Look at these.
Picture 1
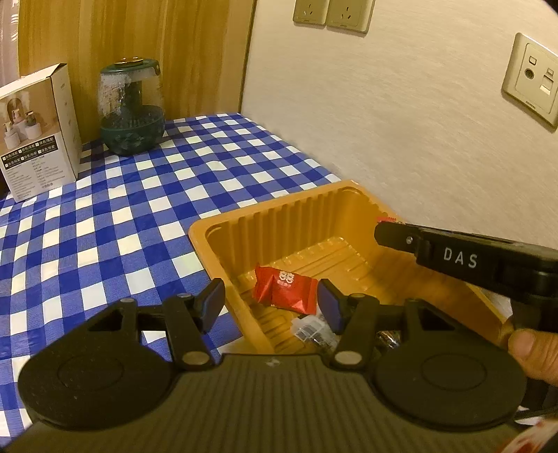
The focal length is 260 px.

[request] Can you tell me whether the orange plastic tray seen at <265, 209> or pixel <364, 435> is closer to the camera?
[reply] pixel <364, 435>
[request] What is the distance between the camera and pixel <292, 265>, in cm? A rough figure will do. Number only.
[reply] 28
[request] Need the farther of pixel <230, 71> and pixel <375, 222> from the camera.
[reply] pixel <230, 71>
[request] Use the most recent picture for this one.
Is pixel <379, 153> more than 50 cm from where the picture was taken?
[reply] no
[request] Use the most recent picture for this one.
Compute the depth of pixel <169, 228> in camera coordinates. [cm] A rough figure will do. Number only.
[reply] 30
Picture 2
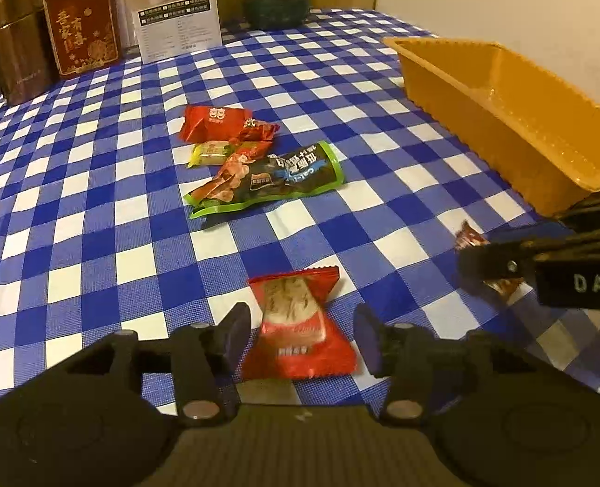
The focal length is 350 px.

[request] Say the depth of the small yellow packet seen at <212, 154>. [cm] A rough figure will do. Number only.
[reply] 28
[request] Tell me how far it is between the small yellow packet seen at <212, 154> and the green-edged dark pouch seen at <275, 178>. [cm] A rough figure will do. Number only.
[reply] 7
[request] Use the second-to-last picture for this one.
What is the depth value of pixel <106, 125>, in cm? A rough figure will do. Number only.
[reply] 36
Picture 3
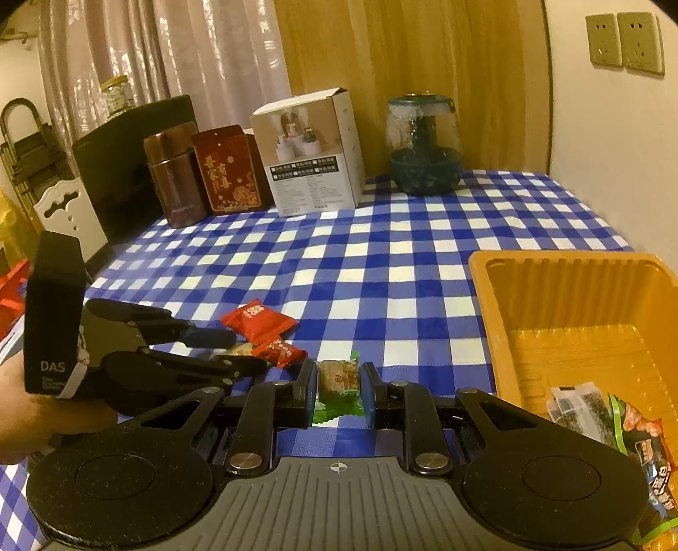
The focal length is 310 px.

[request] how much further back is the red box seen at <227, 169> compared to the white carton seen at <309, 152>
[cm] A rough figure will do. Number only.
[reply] 7
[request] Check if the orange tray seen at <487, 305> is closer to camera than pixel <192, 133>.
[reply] yes
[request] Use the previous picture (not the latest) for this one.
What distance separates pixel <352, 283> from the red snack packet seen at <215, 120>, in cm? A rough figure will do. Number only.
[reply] 19
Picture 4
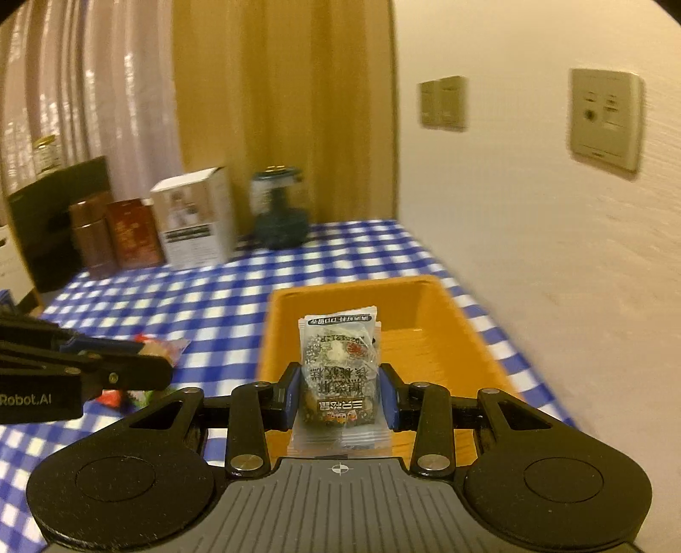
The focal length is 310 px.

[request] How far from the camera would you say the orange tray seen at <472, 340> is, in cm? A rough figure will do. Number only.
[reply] 29
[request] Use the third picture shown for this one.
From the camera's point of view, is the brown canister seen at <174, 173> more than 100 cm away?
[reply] no
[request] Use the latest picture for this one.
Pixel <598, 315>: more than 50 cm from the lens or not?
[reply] no
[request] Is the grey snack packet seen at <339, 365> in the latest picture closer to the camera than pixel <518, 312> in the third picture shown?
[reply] yes
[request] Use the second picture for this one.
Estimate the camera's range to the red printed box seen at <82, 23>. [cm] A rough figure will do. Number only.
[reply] 38
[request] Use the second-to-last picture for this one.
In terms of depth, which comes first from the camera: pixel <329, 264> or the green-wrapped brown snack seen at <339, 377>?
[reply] green-wrapped brown snack seen at <339, 377>
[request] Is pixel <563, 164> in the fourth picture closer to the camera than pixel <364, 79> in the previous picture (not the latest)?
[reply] yes
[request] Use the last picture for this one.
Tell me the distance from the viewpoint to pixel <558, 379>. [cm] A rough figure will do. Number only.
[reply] 28
